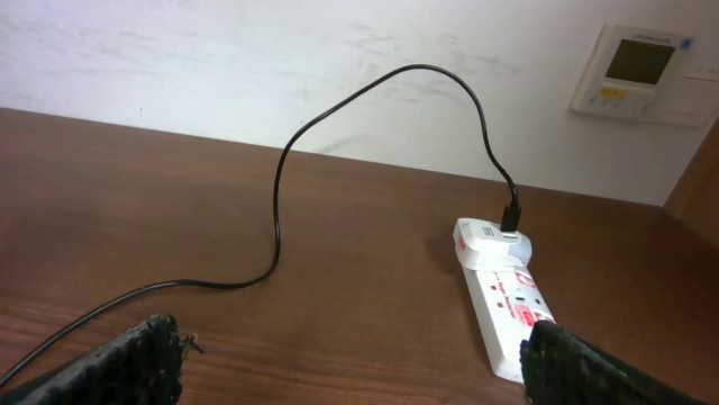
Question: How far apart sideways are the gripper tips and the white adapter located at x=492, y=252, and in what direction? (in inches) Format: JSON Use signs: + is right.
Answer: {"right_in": 5.2}

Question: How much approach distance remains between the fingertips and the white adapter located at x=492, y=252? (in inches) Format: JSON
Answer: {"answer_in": 9.2}

